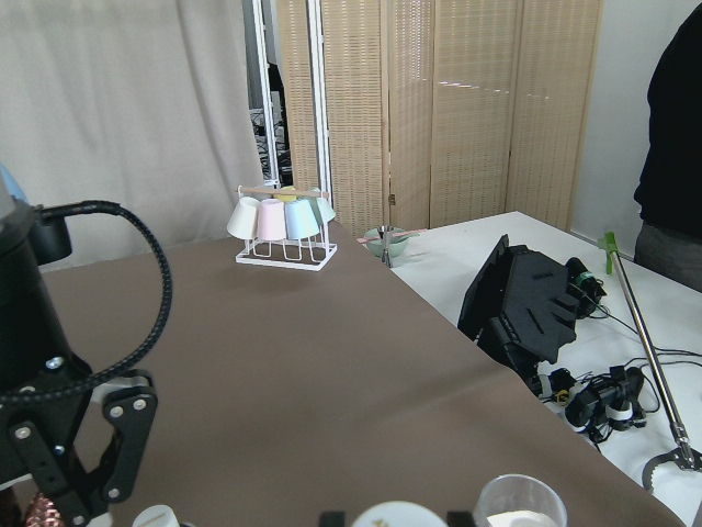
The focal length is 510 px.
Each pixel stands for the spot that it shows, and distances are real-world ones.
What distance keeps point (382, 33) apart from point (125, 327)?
1.33 m

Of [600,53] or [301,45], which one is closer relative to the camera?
[301,45]

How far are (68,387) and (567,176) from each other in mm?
2644

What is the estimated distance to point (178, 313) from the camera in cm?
106.2

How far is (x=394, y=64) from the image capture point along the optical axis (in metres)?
1.86

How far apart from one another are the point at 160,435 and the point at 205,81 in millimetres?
1423

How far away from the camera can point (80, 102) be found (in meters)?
1.74

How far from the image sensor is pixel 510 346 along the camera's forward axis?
89.2cm

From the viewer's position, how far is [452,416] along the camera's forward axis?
0.75 m

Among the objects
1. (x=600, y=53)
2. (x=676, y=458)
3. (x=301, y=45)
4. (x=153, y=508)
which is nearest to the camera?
(x=153, y=508)

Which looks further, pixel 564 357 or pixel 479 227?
pixel 479 227

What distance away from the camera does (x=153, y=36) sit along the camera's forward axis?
1732 mm

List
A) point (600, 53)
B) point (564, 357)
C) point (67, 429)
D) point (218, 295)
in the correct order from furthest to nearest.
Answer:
point (600, 53), point (218, 295), point (564, 357), point (67, 429)

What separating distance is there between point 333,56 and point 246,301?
1084mm

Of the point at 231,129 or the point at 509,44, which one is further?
the point at 509,44

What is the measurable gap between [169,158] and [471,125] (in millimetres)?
1299

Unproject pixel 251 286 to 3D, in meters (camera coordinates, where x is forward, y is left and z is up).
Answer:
(1.153, 0.229, -0.055)

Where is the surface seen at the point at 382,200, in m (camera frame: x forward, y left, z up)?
(2.023, -0.119, 0.245)

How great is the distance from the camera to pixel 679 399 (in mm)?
894

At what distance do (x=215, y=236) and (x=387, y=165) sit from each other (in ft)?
2.46

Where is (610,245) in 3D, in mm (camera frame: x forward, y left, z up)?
(1262, -642, 41)

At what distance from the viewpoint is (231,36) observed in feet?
5.92

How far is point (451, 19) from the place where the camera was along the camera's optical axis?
206.1 centimetres
